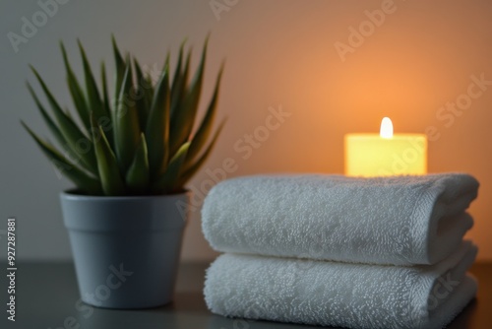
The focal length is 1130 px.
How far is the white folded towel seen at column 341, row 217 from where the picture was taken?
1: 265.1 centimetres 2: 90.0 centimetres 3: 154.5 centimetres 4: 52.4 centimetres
2: 90.0 centimetres
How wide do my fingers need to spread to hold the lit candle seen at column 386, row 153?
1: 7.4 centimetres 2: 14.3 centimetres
1: 7.4 centimetres
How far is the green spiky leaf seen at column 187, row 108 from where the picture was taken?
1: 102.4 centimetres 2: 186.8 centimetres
1: 102.4 centimetres
